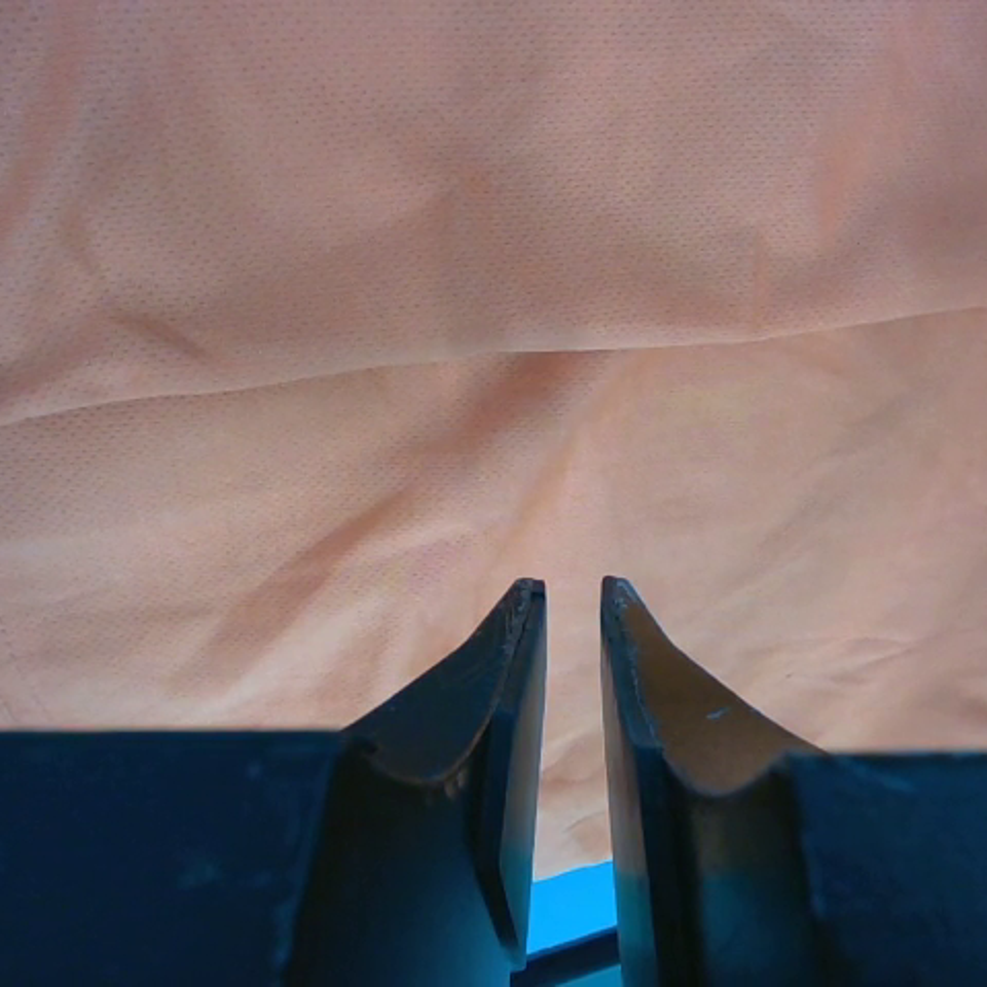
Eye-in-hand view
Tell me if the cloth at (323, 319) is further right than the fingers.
No
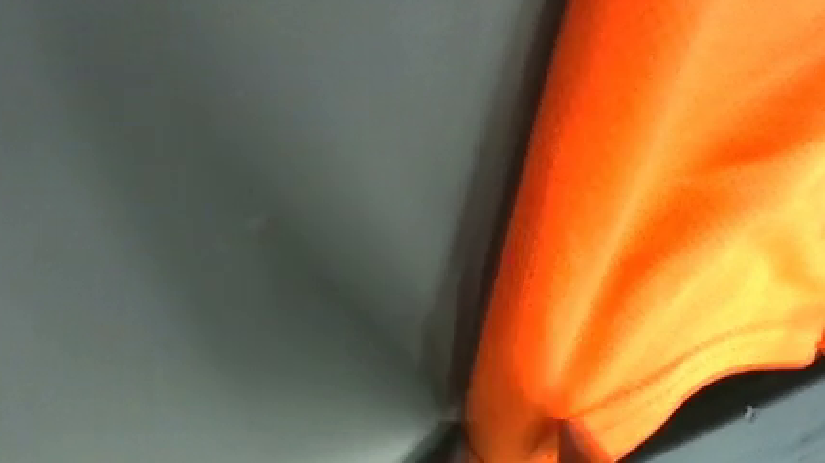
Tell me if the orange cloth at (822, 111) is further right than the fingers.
Yes
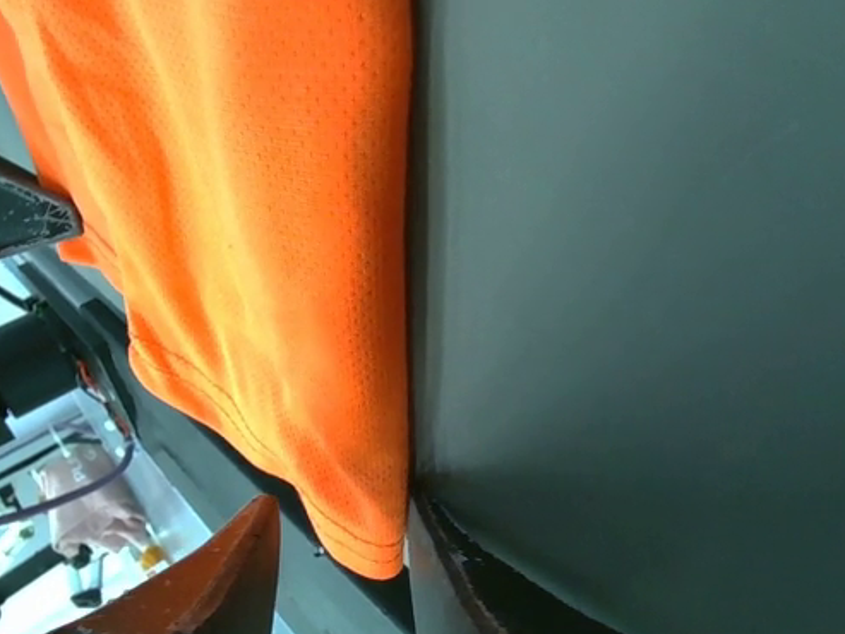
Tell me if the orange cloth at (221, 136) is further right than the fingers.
No
